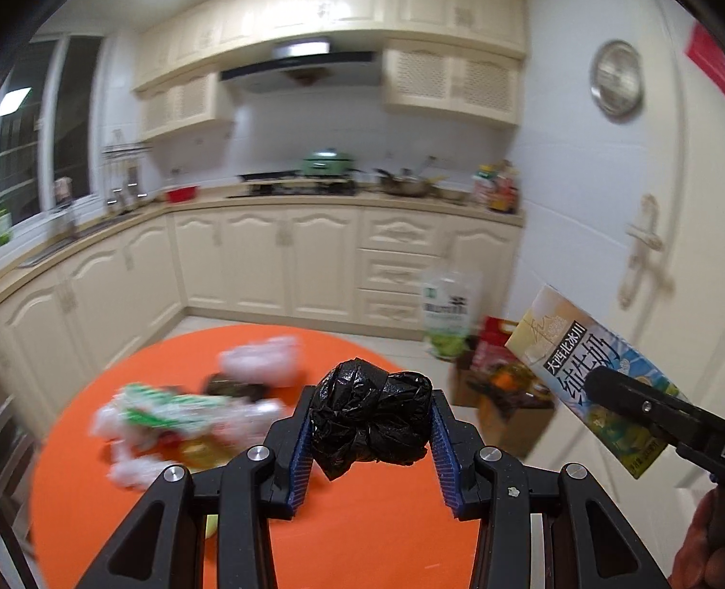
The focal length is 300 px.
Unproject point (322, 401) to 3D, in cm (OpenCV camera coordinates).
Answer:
(-1.4, 3.8, 10.1)

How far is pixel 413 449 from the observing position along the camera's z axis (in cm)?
9.4

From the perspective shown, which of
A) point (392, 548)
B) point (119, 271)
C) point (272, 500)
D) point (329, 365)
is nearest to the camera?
point (272, 500)

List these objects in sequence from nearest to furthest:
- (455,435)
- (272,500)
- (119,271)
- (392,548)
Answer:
1. (272,500)
2. (455,435)
3. (392,548)
4. (119,271)

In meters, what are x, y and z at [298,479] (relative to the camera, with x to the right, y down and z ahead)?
(-0.018, 0.050, 0.069)

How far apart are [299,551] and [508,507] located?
0.977 ft

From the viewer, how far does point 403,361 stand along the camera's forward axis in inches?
59.12

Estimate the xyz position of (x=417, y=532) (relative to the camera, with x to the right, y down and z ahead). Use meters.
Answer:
(0.058, 0.257, 0.244)

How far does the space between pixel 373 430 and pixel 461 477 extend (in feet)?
0.13

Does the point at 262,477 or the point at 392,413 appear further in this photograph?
the point at 392,413

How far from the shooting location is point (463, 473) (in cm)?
6.4

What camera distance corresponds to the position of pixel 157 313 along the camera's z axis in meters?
1.17

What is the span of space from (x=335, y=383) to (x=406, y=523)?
10.68 inches

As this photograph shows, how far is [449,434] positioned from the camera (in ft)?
0.26

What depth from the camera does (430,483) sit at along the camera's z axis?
0.991ft

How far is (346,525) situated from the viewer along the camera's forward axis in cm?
25.4

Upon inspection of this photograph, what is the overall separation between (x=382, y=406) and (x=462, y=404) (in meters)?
1.26

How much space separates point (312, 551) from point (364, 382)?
27.0 cm

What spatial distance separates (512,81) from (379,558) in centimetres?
189.4

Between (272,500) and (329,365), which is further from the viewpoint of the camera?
(329,365)

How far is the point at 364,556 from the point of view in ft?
0.72

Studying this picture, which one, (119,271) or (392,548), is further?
(119,271)

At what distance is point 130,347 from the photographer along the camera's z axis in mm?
1008
